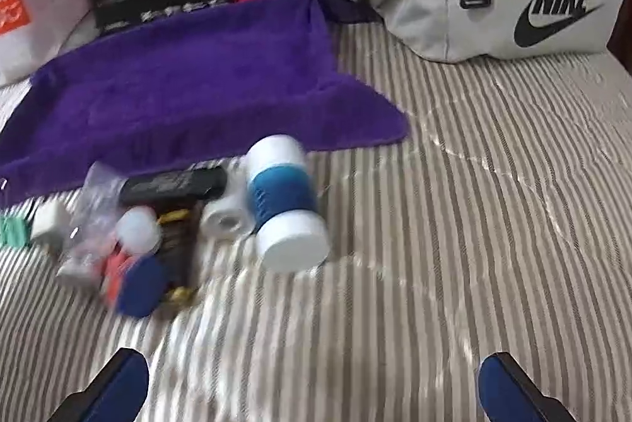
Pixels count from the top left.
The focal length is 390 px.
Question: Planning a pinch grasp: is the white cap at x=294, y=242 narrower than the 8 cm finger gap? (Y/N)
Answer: Y

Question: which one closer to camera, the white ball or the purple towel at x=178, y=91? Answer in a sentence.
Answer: Comparing the white ball with the purple towel at x=178, y=91, the nearer to the camera is the white ball.

